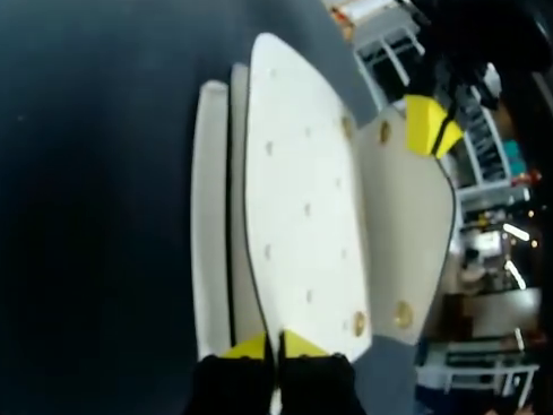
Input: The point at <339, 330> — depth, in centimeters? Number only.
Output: 14.6
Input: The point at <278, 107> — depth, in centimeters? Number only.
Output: 13.7
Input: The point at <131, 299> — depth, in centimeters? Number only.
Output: 9.7
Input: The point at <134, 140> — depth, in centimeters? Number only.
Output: 11.8
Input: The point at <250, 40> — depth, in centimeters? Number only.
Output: 21.8
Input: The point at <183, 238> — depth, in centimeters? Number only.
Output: 12.6
